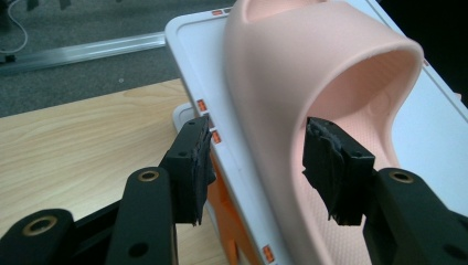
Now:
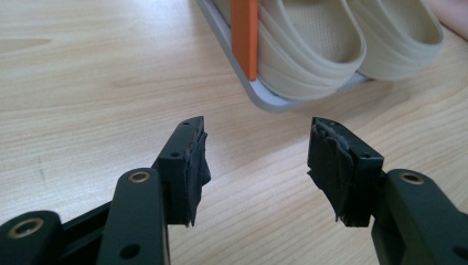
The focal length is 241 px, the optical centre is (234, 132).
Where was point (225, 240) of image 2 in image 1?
out of view
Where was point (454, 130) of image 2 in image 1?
out of view
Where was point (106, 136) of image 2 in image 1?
out of view
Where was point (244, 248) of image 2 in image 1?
out of view
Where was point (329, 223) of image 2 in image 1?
out of view
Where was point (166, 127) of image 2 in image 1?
out of view
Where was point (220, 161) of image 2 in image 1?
out of view
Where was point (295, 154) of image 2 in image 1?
out of view
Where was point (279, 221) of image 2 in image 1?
out of view
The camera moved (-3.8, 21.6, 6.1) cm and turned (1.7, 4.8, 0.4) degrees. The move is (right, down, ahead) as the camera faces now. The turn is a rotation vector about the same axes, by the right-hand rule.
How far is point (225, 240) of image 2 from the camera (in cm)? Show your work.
Match in image 1: out of view, so can't triangulate
Depth by eye ≈ 16.5 cm
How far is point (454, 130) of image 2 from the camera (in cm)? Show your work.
Match in image 1: out of view, so can't triangulate
Depth by eye ≈ 28.0 cm
